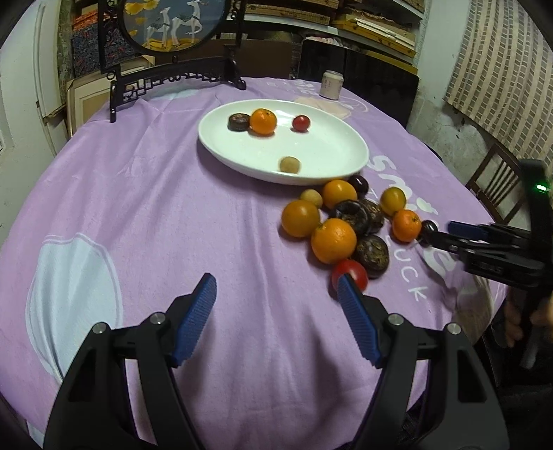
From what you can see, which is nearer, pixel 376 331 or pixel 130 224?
pixel 376 331

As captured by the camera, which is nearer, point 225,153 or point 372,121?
point 225,153

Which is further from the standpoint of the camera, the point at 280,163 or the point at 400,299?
the point at 280,163

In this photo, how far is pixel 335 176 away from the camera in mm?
229

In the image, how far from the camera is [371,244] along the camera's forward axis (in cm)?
18.7

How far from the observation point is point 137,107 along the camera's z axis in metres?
0.401

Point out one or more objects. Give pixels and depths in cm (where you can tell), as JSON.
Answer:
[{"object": "pale cup", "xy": [332, 85], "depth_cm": 54.3}, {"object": "black carved stand", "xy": [173, 27]}, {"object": "small yellow fruit", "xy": [289, 164], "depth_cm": 24.9}, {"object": "red tomato", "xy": [300, 123], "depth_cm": 33.8}, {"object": "wooden chair", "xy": [498, 186]}, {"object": "white oval plate", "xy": [321, 144], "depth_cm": 33.6}]

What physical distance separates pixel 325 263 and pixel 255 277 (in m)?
0.060

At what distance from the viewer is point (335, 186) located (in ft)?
0.739

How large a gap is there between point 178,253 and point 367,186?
23.3cm

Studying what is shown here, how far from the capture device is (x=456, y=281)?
0.611 feet

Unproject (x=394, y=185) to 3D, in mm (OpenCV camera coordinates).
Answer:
(187, -61, 302)

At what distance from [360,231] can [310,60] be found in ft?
4.109

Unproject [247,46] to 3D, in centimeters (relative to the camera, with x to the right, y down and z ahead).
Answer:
(-16.4, -101.3, 91.2)

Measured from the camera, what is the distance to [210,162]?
0.880ft

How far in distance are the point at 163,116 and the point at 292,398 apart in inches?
19.04

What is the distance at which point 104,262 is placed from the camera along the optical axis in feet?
0.492

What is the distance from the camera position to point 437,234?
0.188 metres
